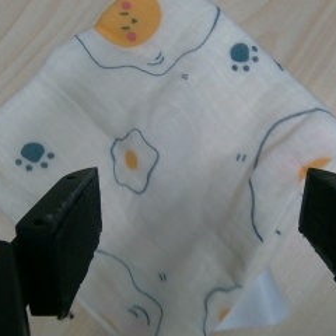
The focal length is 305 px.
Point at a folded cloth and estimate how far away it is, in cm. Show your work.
Pixel: (159, 161)
Edge pixels: (47, 61), (272, 275)
Apparent size = sqrt((272 - 47)**2 + (275 - 61)**2) = 311 px
Physical size ~ 16.1 cm
Distance from the camera = focal length * physical size / apparent size = 305 * 16.1 / 311 = 15.8 cm
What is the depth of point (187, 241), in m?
0.146
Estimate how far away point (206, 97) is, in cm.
15.2
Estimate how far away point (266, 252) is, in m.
0.143
